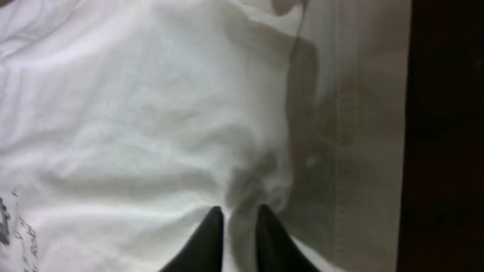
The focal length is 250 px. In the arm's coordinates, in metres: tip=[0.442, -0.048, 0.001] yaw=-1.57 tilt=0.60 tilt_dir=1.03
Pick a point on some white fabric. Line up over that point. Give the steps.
White fabric: pixel (150, 83)
Going straight down, the gripper lands at: (253, 213)
Gap right in the image ≈ -0.063 m
Gap up in the image ≈ 0.057 m
Image right, in the arm's axes = (cos(yaw), sin(yaw)) = (cos(-1.57), sin(-1.57)) = (0.001, -1.000)
Image up, in the arm's axes = (-sin(yaw), cos(yaw)) = (1.000, 0.001)
Move = gap right × image right + gap up × image up = -0.063 × (0.001, -1.000) + 0.057 × (1.000, 0.001) = (0.057, 0.063) m
New position = tip + move = (0.442, -0.048) + (0.057, 0.063) = (0.499, 0.015) m
Length of the move = √(0.057² + 0.063²) = 0.085 m
Already lined up (within 0.02 m)? 0.085 ≥ 0.02, so no
